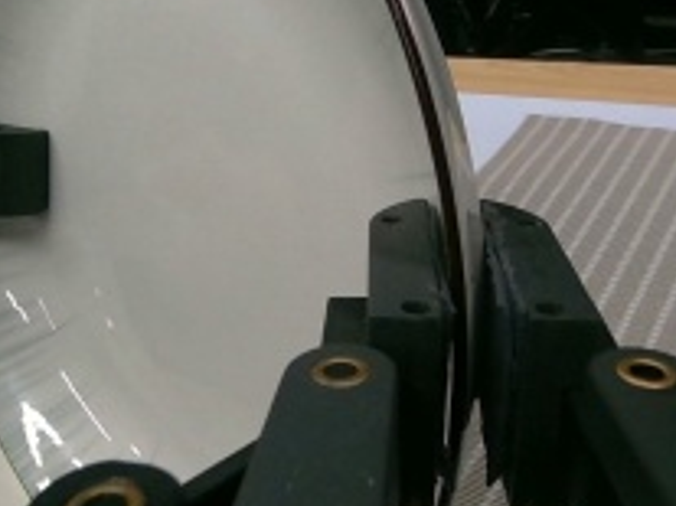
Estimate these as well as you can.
- Which object, point (517, 204) or point (471, 484), has more distance to the camera?
a) point (471, 484)
b) point (517, 204)
- b) point (517, 204)
- Which object, point (80, 324) or point (416, 458), has more distance to the camera?
a) point (416, 458)
b) point (80, 324)
- b) point (80, 324)
- Which object, point (520, 452) or point (465, 21), has more distance to the camera?
a) point (520, 452)
b) point (465, 21)
- b) point (465, 21)
- Report the depth value at point (177, 357).
a) 7.1 inches
b) 3.7 inches
- a) 7.1 inches
- Please give distance of point (471, 484) from point (520, 452).
a) 4.4 inches
b) 6.9 inches
- b) 6.9 inches
